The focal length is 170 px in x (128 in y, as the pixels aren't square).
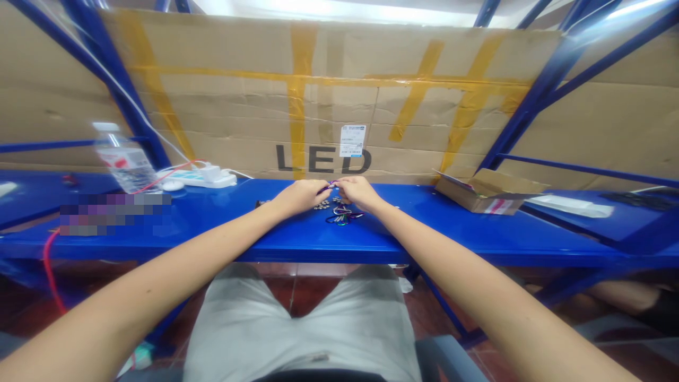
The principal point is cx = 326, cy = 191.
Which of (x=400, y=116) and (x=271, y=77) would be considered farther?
(x=400, y=116)

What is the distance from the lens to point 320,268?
1.108 metres

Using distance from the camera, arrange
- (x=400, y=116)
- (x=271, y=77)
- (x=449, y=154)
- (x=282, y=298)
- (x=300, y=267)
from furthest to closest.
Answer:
(x=300, y=267)
(x=282, y=298)
(x=449, y=154)
(x=400, y=116)
(x=271, y=77)

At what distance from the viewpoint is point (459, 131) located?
530 millimetres

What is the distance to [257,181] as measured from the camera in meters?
0.622

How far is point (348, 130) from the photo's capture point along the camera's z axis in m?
0.522

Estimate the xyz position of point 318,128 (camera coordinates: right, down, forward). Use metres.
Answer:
(-0.024, -0.260, 0.522)

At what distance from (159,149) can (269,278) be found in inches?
40.05

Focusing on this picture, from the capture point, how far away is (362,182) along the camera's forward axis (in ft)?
1.112

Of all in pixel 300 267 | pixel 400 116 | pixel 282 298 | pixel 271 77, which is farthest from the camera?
pixel 300 267

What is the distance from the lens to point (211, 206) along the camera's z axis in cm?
54.9

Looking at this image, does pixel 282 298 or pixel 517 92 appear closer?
pixel 517 92

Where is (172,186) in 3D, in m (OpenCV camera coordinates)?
(-0.446, -0.022, 0.486)

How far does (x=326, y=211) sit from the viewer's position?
403 millimetres

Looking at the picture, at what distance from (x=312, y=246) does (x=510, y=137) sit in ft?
2.424

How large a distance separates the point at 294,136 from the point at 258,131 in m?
0.112

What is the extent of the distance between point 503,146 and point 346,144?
510mm

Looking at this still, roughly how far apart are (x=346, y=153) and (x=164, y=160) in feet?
2.026

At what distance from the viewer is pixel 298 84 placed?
1.490 feet

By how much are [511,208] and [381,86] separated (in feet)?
1.801

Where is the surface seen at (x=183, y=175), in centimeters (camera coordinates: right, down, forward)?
(-46.7, -7.2, 54.7)

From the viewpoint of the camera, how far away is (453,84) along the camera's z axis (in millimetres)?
451

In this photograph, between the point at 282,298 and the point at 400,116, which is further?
the point at 282,298
